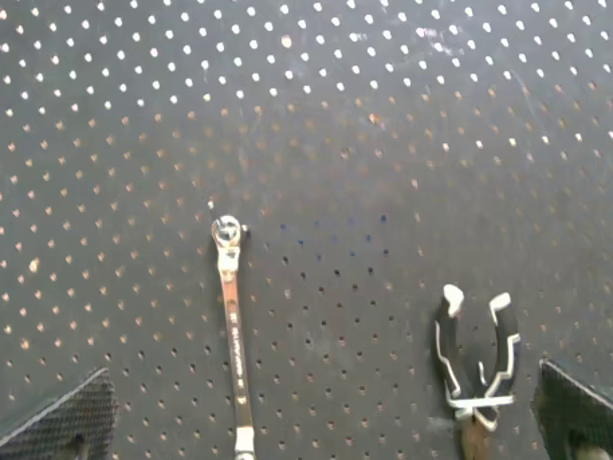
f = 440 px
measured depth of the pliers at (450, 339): 32.1cm
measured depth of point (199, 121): 34.1cm
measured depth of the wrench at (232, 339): 33.1cm
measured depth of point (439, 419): 33.1cm
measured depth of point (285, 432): 33.5cm
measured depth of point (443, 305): 32.0cm
